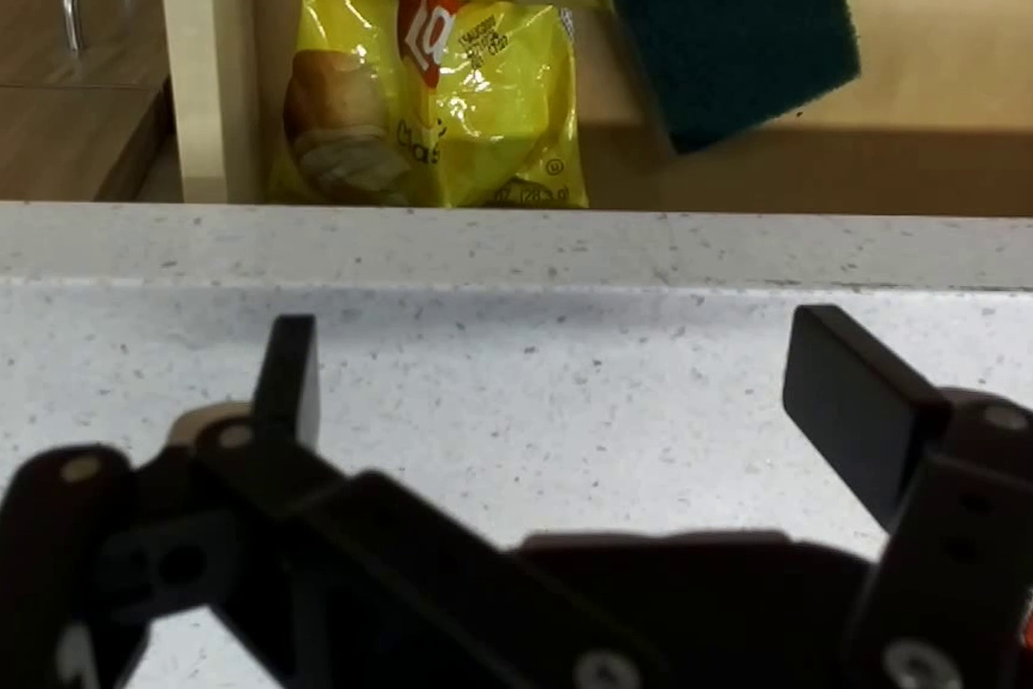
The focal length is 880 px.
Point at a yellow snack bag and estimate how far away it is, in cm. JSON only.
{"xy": [431, 122], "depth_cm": 28.4}
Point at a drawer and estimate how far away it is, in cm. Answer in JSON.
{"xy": [986, 122], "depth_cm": 34.1}
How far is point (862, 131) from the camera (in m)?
0.34
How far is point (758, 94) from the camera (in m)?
0.31
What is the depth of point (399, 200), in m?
0.31
